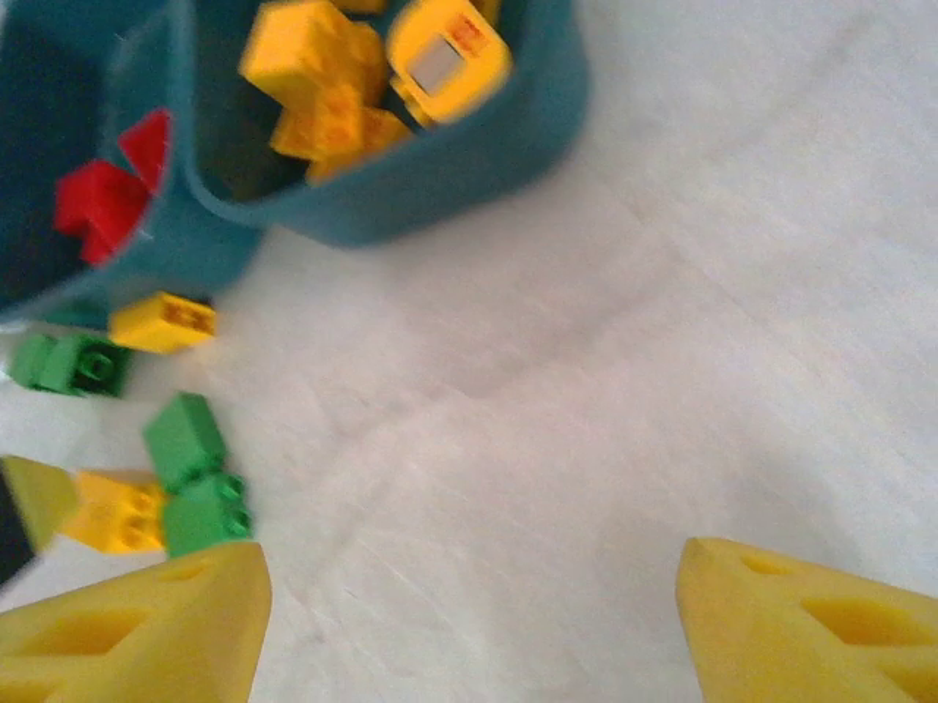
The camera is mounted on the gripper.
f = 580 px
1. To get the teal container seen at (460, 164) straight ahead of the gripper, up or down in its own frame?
Up.
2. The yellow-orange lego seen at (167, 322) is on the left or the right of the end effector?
Left.
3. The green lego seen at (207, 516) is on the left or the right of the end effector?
Left.
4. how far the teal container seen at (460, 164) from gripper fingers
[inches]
About 5.5 inches.
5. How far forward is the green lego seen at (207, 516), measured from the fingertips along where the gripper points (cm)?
About 12.5 centimeters.
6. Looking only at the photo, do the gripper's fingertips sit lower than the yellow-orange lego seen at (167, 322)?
Yes.
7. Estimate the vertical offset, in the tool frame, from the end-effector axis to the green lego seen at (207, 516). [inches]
Down 4.0 inches.
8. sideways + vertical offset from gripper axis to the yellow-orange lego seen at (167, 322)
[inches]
Left 5.6 inches, down 1.4 inches.
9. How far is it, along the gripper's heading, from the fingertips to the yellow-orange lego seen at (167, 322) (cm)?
About 18.3 centimeters.
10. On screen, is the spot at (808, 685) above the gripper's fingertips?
No.
